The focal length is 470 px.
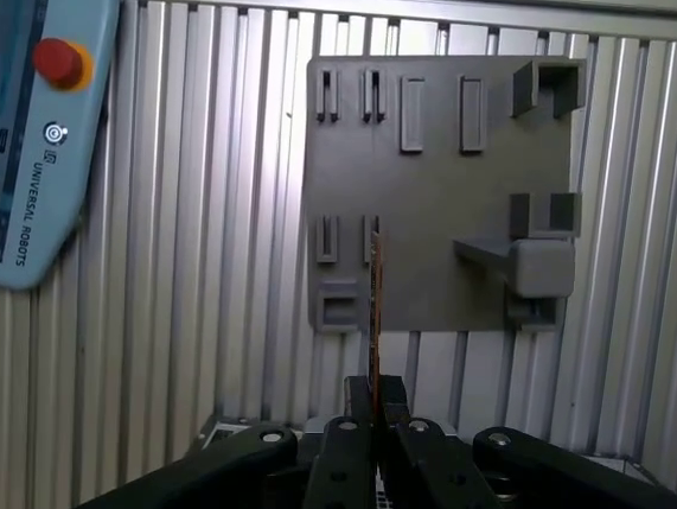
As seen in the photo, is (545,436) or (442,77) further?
(545,436)

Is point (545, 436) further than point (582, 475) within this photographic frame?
Yes

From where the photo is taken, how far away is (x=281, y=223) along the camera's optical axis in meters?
0.378

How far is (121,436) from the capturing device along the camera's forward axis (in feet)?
1.300

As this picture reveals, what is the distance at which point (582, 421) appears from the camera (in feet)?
1.292

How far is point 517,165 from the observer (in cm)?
36.6

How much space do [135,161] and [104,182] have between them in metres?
0.029

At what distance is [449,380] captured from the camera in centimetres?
39.0

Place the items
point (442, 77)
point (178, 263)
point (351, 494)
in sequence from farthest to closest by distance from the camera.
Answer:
point (178, 263), point (442, 77), point (351, 494)

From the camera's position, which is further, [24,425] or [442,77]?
[24,425]

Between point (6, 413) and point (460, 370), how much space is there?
0.389m

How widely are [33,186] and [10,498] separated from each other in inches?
10.88

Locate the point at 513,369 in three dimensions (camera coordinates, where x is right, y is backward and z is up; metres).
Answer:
(0.146, -0.390, -0.095)

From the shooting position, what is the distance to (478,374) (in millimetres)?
391

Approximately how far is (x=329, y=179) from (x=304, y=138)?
4.0 cm

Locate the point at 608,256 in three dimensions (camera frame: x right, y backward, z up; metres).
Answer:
(0.220, -0.381, -0.002)

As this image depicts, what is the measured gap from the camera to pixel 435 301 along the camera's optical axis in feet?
1.242

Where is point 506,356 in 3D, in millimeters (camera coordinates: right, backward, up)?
(140, -390, -85)

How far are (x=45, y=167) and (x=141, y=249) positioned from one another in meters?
0.091

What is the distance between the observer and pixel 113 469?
399 mm

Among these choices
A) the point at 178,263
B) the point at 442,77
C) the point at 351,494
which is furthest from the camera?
the point at 178,263

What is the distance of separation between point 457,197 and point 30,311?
1.188ft

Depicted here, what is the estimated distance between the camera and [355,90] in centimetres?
35.8
